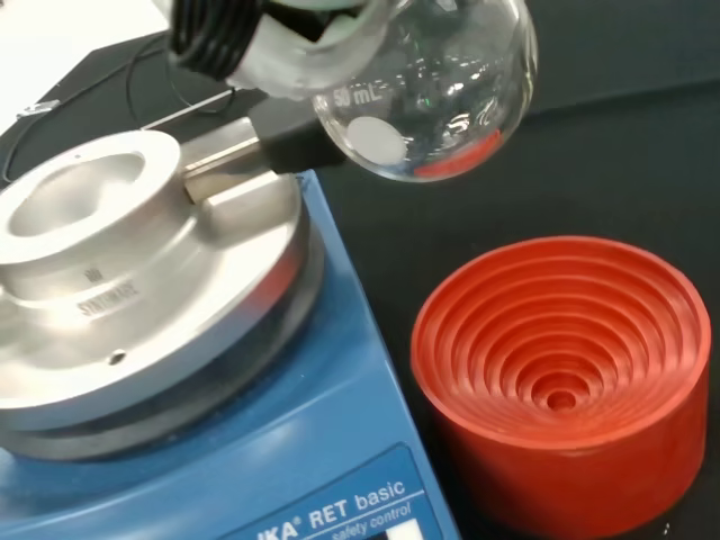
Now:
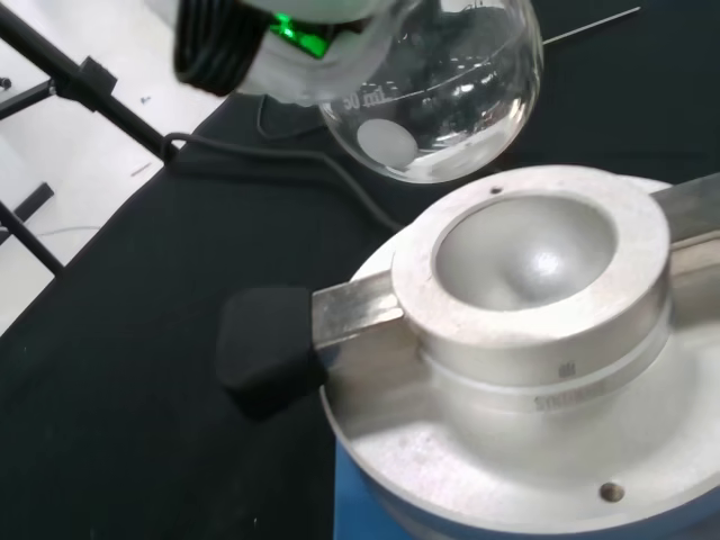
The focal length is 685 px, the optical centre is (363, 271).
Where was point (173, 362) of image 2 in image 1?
out of view
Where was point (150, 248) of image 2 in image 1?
out of view
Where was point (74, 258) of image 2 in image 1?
out of view
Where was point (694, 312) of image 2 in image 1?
[224, 229]
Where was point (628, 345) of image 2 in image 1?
[146, 250]
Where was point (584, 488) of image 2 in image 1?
[99, 361]
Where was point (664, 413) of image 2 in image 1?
[177, 299]
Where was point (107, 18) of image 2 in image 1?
out of view
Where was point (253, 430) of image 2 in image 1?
out of view
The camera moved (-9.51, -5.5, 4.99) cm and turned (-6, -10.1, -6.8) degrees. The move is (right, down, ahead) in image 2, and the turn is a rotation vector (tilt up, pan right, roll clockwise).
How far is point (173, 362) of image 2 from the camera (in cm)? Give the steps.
In image 1: out of view, so can't triangulate
Depth by eye ~ 40.0 cm
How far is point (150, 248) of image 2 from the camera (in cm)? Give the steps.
In image 1: out of view, so can't triangulate
Depth by eye ~ 50.2 cm
